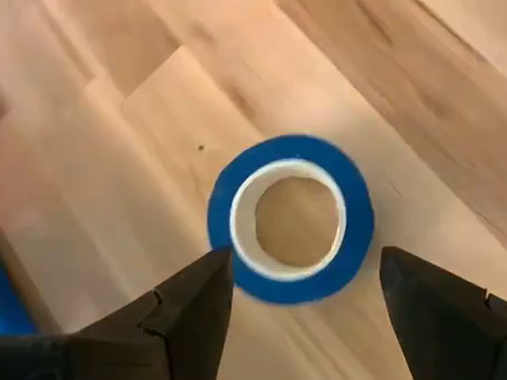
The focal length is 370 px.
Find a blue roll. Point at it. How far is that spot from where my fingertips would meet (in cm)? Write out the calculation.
Where the fingertips would meet: pixel (314, 269), depth ≈ 11.0 cm
Blue roll: pixel (291, 155), depth ≈ 13.7 cm
Ahead = object depth - fingertip depth = 13.7 - 11.0 = 2.7 cm
Right of the fingertips ≈ -0.6 cm
Down from the fingertips ≈ -3.8 cm
Total distance = √(ahead² + right² + down²) = √(2.7² + (-0.6)² + (-3.8)²) = 4.7 cm
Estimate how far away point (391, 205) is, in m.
0.150
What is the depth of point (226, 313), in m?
0.088
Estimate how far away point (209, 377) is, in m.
0.076
